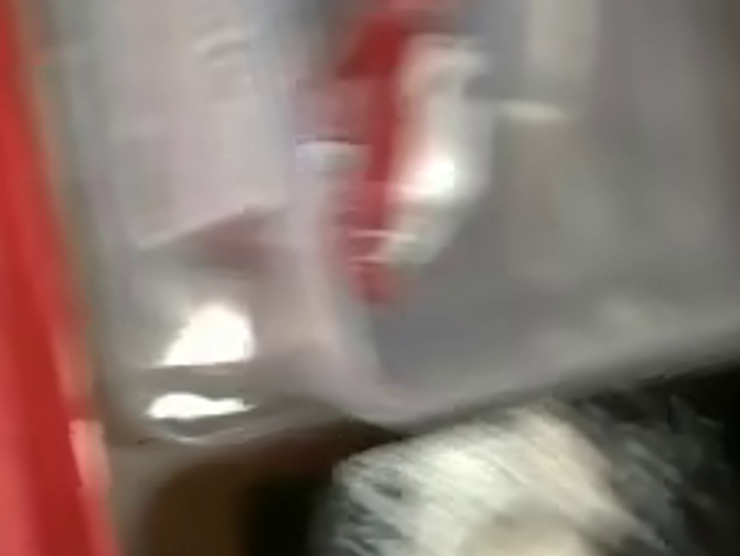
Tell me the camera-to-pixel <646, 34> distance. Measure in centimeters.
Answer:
49.1cm.
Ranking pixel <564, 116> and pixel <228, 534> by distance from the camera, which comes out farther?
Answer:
Pixel <564, 116>.
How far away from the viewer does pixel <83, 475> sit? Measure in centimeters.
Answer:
26.8cm.
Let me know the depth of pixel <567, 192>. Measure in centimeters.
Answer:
44.4cm.
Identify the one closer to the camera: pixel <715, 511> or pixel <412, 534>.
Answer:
Pixel <412, 534>.
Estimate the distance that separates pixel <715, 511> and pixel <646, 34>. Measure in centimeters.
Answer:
20.3cm.
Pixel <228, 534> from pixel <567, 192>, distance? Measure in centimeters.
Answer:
20.6cm.
